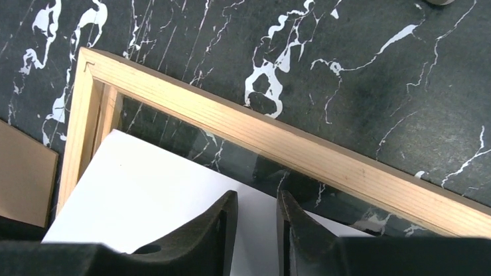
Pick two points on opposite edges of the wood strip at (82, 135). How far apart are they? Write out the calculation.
Physical size ~ 1.8 cm
Endpoints: (67, 133), (94, 137)
Size in the image = sqrt((94 - 67)**2 + (137 - 133)**2) = 27 px
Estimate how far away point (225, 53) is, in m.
0.16
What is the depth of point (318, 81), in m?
0.15
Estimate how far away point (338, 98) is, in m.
0.15
